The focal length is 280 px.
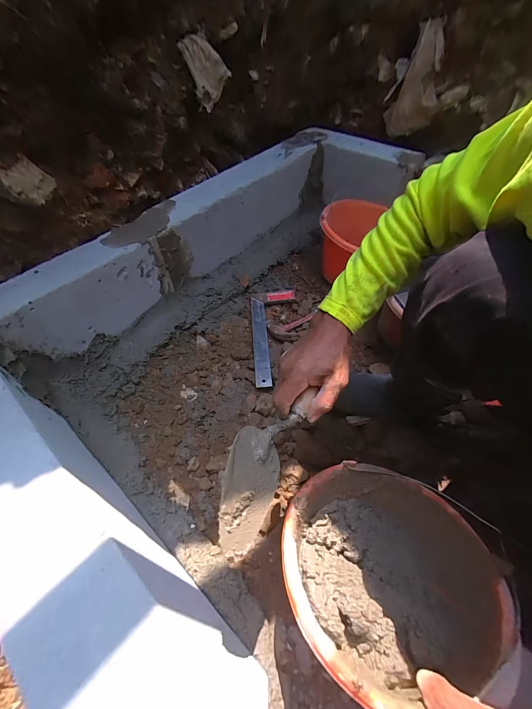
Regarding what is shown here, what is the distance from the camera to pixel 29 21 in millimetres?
395

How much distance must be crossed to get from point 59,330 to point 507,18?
1202 millimetres

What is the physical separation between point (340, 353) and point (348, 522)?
274 millimetres

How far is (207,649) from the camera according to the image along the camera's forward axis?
281 millimetres

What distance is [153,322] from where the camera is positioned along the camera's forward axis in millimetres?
688

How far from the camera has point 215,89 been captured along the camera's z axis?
0.619 meters

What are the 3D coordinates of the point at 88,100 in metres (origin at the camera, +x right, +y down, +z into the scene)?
(-0.319, -0.457, 0.503)

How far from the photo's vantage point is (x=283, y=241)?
36.58 inches

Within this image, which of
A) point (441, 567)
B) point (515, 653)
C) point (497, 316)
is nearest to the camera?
point (497, 316)

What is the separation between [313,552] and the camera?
36.8cm

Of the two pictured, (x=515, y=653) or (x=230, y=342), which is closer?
(x=515, y=653)

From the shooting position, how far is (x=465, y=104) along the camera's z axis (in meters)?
0.736

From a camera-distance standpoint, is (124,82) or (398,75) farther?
(398,75)

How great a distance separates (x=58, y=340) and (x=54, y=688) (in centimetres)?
51.2

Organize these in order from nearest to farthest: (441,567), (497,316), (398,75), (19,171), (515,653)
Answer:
(497,316) < (515,653) < (441,567) < (19,171) < (398,75)

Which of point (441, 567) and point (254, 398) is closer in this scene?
point (441, 567)

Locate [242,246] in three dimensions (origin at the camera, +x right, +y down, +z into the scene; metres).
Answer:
(-0.071, -0.330, 0.855)

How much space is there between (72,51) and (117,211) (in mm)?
249

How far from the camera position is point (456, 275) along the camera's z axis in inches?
8.90

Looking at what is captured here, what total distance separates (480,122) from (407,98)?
7.92 inches

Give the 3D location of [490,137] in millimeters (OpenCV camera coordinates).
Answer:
(197, -191, 245)

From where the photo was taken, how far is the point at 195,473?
0.534m

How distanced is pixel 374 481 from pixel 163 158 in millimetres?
812
